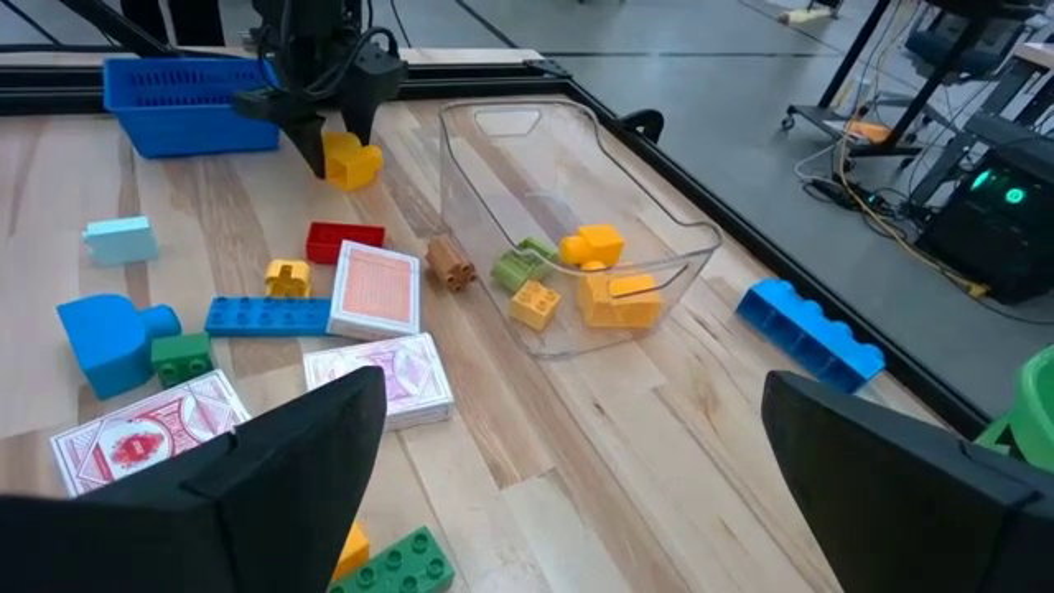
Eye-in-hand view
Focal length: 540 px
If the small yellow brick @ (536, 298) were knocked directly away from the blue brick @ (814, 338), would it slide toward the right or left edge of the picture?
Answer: left
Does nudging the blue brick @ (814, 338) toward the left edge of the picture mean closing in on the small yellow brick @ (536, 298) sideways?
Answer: yes
